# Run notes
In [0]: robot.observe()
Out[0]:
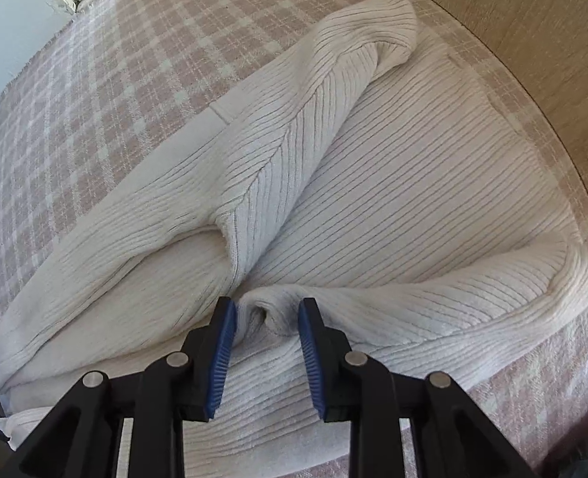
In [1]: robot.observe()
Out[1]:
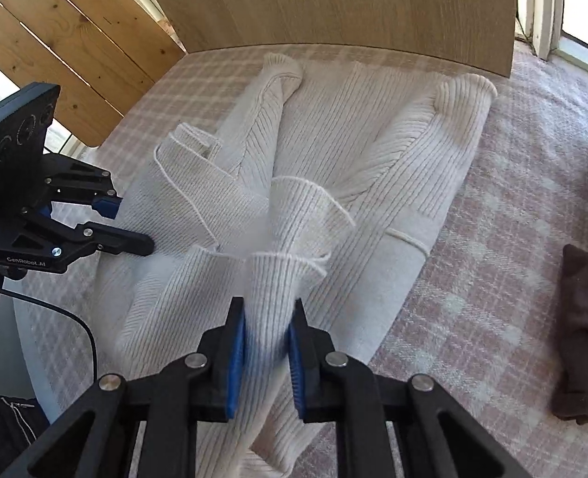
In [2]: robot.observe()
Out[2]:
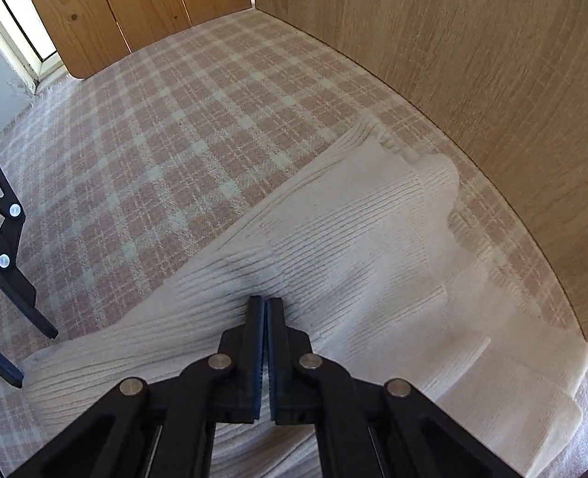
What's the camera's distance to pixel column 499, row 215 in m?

0.163m

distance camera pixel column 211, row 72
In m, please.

0.253m

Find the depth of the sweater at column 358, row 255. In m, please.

0.124m

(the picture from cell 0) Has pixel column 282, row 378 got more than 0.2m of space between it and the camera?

no

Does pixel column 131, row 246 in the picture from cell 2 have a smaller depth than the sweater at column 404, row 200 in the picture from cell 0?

no

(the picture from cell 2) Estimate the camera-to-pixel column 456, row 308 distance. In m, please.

0.131m

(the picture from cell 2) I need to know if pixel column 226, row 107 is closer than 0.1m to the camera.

no

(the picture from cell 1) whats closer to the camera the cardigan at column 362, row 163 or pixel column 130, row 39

the cardigan at column 362, row 163

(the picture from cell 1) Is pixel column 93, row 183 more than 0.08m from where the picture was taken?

yes

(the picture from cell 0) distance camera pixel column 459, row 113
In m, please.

0.137m

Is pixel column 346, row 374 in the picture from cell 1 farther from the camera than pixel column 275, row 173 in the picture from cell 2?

no

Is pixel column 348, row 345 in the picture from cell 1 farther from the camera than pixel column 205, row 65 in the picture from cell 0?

no

